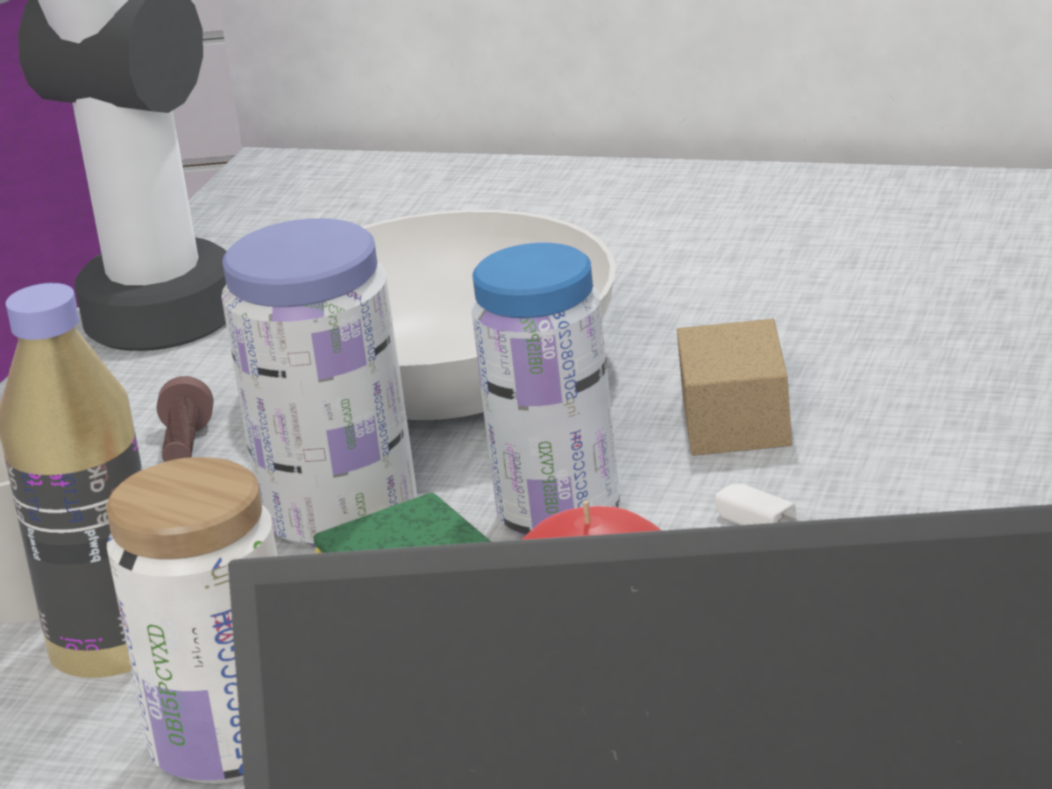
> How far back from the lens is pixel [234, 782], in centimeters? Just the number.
115
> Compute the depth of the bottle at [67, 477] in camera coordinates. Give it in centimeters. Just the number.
119
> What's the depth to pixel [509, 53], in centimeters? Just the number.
175
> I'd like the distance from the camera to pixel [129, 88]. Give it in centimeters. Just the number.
147
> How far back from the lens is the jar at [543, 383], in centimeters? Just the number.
126
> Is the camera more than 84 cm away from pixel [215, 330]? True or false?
true
